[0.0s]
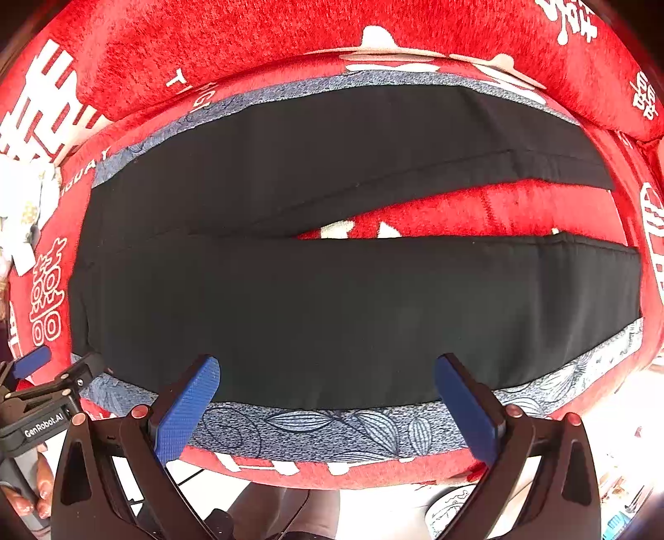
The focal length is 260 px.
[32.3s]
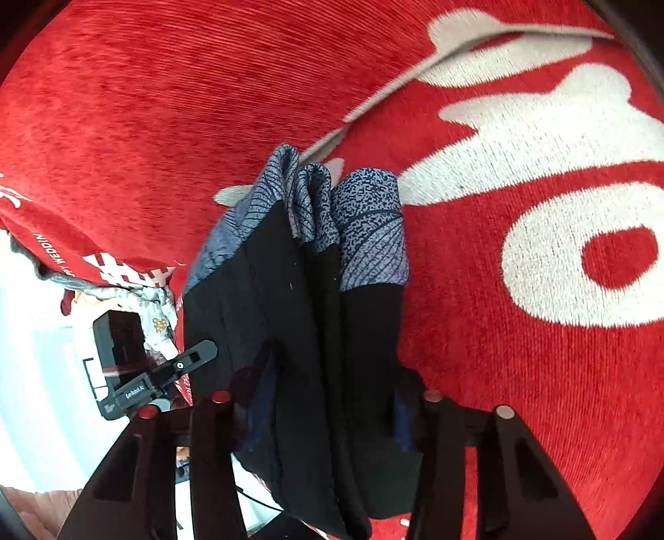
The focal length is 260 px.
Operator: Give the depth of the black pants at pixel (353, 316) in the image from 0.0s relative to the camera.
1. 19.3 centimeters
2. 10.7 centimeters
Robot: 1. 19.3 centimeters
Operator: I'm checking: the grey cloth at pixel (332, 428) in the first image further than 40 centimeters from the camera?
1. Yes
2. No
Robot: 2. No
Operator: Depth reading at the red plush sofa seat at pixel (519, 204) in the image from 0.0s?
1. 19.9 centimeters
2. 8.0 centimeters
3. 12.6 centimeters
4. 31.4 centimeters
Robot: 1. 19.9 centimeters
